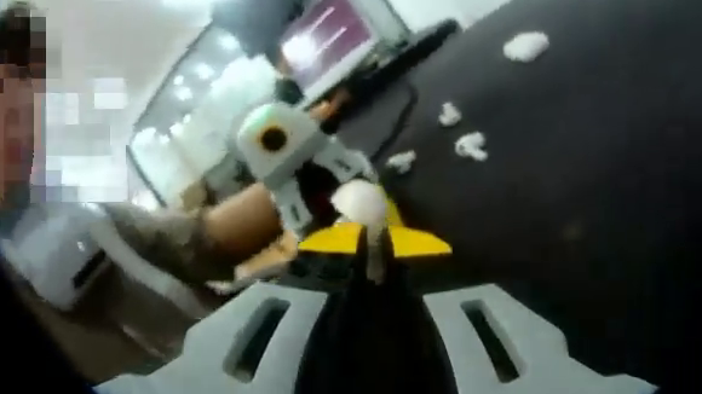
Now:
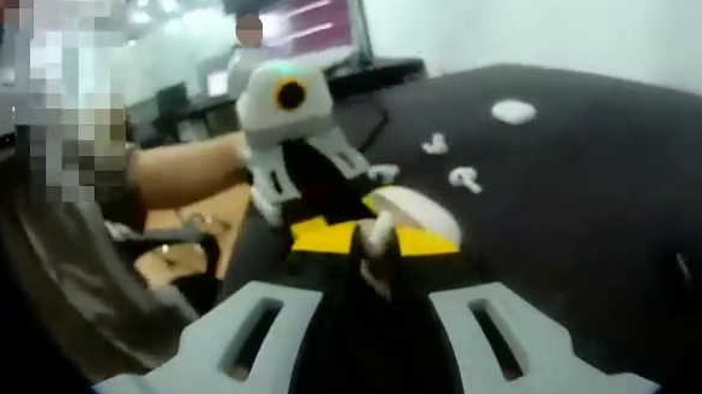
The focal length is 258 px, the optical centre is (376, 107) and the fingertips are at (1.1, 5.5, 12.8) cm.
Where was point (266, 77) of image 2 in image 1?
[247, 136]
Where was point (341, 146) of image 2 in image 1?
[339, 153]
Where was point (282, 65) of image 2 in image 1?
[257, 118]
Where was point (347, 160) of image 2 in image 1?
[344, 164]
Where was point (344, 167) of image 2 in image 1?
[341, 173]
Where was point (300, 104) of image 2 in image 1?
[286, 140]
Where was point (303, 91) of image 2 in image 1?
[281, 130]
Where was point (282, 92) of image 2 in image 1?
[265, 140]
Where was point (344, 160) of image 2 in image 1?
[341, 166]
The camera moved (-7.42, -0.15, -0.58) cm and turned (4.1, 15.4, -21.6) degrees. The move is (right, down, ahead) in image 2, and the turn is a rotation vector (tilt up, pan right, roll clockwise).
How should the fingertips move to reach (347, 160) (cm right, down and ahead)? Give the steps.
Same point in image 1: (344, 164)
Lens distortion: small
Corrected for the turn = (344, 164) rotated by (-4.1, -15.4, 21.6) degrees = (244, 158)
Disparity in x = 244 − 347 = -103 px
Pixels from centre = 244 − 376 = -132 px
Depth = (focal length × move right − pixels from centre × move ahead) / disparity = (258 × (-7.42) − (-132) × (-0.58)) / (-103) = (-1914.36 − 76.56) / (-103) = -1990.92 / (-103) = 19.3 cm
Right of the camera = (x − centre x) × depth / focal length = (347 − 376) × 19.3 / 258 = -2.2 cm
Down from the camera = (y − centre y) × depth / focal length = (160 − 107) × 19.3 / 258 = 4.0 cm
From the fingertips = (right, down, depth) − fingertips = (-2.2, 4.0, 19.3) − (1.1, 5.5, 12.8) = (-3.3, -1.5, 6.5) cm
Between the fingers? no
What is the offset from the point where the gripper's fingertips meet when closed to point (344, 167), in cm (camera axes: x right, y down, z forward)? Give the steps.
Same point in image 1: (341, 173)
Lens distortion: small
Corrected for the turn = (341, 173) rotated by (-4.1, -15.4, 21.6) degrees = (237, 166)
Disparity in x = 237 − 344 = -107 px
Pixels from centre = 237 − 376 = -139 px
Depth = (focal length × move right − pixels from centre × move ahead) / disparity = (258 × (-7.42) − (-139) × (-0.58)) / (-107) = (-1914.36 − 80.62) / (-107) = -1994.98 / (-107) = 18.6 cm
Right of the camera = (x − centre x) × depth / focal length = (344 − 376) × 18.6 / 258 = -2.3 cm
Down from the camera = (y − centre y) × depth / focal length = (167 − 107) × 18.6 / 258 = 4.3 cm
From the fingertips = (right, down, depth) − fingertips = (-2.3, 4.3, 18.6) − (1.1, 5.5, 12.8) = (-3.4, -1.2, 5.8) cm
Between the fingers? no
